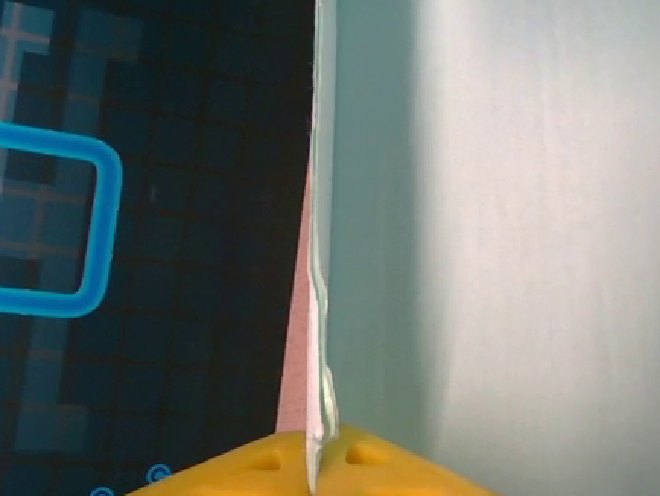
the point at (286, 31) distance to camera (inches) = 19
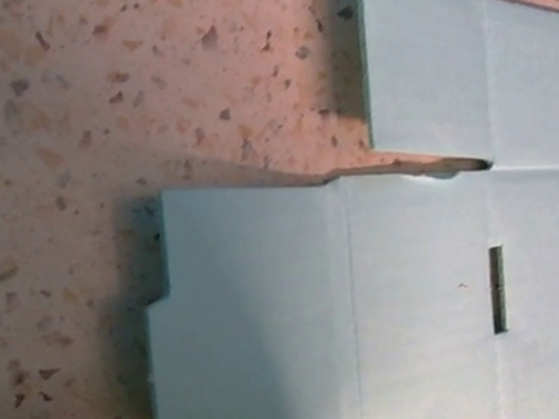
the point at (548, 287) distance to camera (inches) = 6
